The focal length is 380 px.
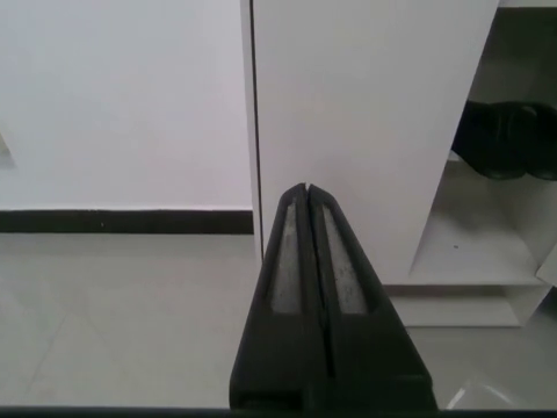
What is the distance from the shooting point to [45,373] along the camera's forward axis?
73.0 centimetres

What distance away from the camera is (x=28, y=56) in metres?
0.73

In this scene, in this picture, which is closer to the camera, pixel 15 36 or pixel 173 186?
pixel 15 36

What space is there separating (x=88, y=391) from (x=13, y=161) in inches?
21.69

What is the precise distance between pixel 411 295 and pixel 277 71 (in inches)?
23.86

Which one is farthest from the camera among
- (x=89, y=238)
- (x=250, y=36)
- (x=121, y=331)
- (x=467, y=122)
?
(x=89, y=238)

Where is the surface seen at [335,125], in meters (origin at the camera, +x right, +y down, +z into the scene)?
(0.075, -0.109, 0.498)

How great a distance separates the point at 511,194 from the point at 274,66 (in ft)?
2.12

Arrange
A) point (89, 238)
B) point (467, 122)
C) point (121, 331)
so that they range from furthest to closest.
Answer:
point (89, 238)
point (121, 331)
point (467, 122)

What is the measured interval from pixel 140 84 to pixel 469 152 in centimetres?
62.6

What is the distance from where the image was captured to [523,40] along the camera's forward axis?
0.70 meters

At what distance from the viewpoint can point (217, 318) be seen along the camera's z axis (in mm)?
817

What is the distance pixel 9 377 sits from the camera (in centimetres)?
72.3

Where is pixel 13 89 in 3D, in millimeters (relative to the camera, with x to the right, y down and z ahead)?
(-548, -246, 770)

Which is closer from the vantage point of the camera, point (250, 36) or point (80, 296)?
point (250, 36)

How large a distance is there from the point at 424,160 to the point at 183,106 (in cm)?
49.8

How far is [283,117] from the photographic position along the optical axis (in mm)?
490

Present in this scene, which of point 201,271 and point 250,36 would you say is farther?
point 201,271

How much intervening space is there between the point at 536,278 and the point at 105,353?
0.86m

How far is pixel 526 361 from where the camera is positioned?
0.77m

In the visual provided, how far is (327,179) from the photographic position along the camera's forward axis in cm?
55.0

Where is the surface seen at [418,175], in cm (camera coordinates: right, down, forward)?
(20.3, -4.8, 55.1)

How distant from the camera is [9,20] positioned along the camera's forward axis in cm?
69.6
